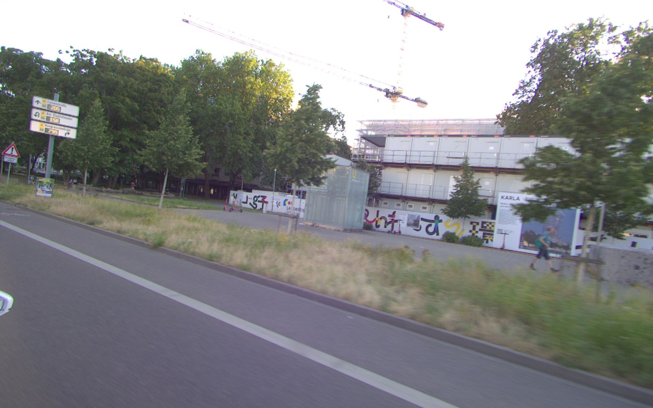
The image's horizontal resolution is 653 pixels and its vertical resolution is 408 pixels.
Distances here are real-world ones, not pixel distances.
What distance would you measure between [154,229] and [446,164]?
80.9 feet

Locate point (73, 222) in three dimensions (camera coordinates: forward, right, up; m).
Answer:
(11.53, -8.73, -0.29)

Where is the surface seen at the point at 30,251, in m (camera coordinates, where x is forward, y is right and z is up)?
(6.84, -6.07, -0.75)

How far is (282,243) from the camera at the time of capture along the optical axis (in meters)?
9.01

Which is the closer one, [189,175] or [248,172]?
[189,175]

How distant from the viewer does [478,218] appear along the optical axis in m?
27.5

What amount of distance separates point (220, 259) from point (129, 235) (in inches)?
153

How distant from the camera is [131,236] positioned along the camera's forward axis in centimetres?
976

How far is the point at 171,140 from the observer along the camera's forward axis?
55.5ft

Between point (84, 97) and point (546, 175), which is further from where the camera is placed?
point (84, 97)

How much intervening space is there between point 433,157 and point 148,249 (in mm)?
25649

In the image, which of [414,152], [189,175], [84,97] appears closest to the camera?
[189,175]

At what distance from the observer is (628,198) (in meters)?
7.29

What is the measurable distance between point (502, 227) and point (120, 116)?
39.0 metres

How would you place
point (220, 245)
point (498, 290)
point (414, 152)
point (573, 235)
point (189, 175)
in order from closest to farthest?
point (498, 290) < point (220, 245) < point (189, 175) < point (573, 235) < point (414, 152)

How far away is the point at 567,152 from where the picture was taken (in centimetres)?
831

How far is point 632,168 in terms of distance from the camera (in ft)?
20.8

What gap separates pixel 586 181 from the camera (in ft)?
25.3

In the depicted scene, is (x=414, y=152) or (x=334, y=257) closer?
(x=334, y=257)

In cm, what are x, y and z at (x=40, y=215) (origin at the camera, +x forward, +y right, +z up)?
(1295, -1108, -8)

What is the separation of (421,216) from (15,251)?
25935 millimetres

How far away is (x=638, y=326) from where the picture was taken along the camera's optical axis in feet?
14.8

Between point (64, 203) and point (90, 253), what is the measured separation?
11.9 m
